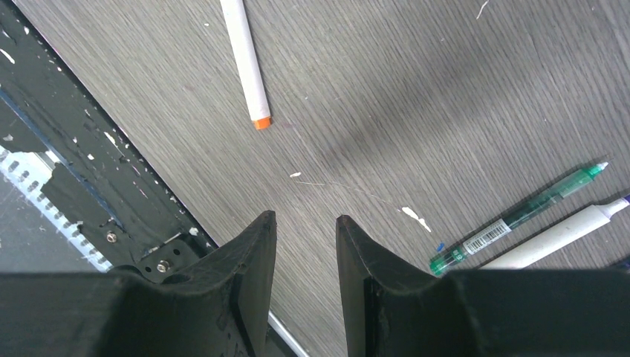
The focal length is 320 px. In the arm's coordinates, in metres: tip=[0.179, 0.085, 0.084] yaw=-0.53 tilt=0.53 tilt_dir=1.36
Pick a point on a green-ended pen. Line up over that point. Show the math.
Green-ended pen: at (582, 176)
Where the gripper would land: (326, 168)
Gap right in the image ≈ 0.150 m
Gap up in the image ≈ 0.008 m, after correcting for the viewing angle (in raw pixels, the point is below the landing spot)
Image right, in the arm's axes = (cos(yaw), sin(yaw)) = (cos(-0.53), sin(-0.53)) = (0.863, -0.506)
Image up, in the arm's axes = (-sin(yaw), cos(yaw)) = (0.506, 0.863)
Move = gap right * image right + gap up * image up = 0.150 * (0.863, -0.506) + 0.008 * (0.506, 0.863) = (0.133, -0.069) m
Goal = tip + move = (0.179, 0.085) + (0.133, -0.069) = (0.312, 0.016) m
Distance to move = sqrt(0.133^2 + (-0.069)^2) = 0.150 m
Already lined up (within 0.02 m)? 0.150 >= 0.02, so no
